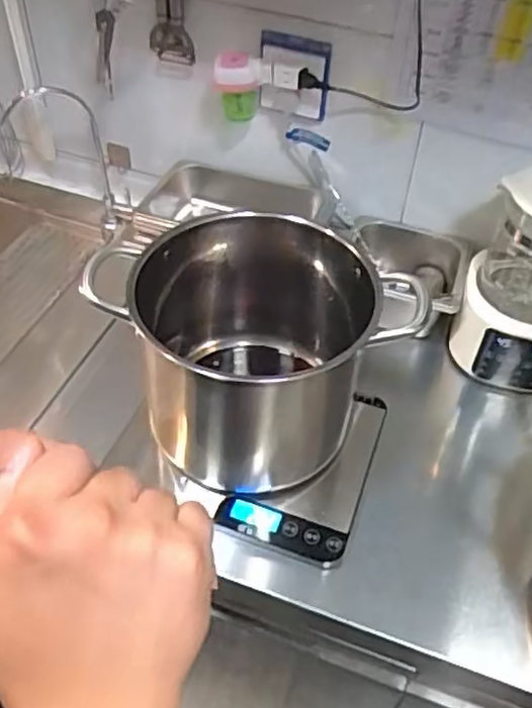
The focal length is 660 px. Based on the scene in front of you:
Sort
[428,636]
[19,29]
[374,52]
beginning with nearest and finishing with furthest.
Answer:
[428,636], [374,52], [19,29]

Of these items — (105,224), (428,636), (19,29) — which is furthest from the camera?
(105,224)

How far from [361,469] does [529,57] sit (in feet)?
1.59

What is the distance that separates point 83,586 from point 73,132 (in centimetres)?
84.7

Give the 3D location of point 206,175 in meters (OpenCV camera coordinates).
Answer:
(-0.083, -0.256, 0.932)

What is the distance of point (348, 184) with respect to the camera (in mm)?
884

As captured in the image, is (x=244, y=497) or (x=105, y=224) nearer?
(x=244, y=497)

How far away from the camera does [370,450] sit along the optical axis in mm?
780

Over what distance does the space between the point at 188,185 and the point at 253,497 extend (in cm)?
46.8

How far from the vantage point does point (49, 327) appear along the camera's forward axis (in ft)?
3.03

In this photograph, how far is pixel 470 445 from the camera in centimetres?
81.9

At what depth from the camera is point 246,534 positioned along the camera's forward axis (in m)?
0.70

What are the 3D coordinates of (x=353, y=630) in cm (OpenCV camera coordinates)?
(8.8, 27.2, 67.6)

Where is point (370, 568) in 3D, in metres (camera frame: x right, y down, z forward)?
(0.111, 0.222, 0.708)

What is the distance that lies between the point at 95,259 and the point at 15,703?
1.531 feet

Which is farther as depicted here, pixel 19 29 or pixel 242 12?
pixel 19 29

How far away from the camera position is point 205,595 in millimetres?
273

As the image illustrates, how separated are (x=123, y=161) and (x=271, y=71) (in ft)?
1.03

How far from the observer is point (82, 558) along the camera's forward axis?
10.11 inches

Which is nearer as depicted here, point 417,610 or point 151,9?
point 417,610

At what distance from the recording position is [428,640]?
0.65 meters

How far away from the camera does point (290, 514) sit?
0.72 metres

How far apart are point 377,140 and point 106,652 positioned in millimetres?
710
